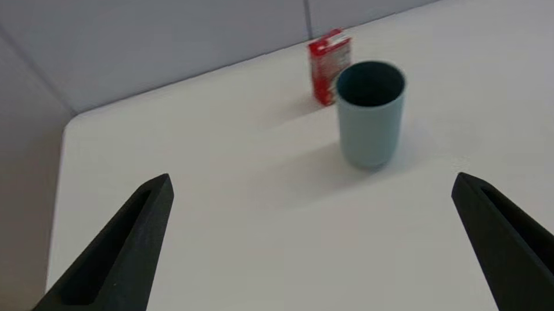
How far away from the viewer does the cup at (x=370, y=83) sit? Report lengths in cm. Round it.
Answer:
41 centimetres
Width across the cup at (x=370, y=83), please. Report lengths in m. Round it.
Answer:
0.06 metres
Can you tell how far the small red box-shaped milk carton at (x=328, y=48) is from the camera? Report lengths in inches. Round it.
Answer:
17 inches
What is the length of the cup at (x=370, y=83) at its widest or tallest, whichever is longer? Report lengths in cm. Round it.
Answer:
12 centimetres
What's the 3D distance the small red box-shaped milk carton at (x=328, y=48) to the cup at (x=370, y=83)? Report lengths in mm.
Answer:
76 millimetres
